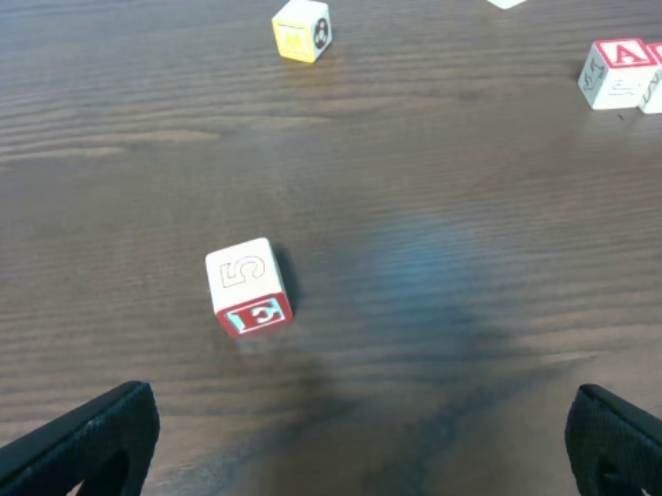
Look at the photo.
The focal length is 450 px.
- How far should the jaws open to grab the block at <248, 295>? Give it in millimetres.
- 30mm.
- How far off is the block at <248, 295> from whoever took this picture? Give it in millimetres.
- 188mm.
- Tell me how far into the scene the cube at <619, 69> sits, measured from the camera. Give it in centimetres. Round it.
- 26cm.
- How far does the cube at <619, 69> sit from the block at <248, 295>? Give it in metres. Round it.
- 0.25m.
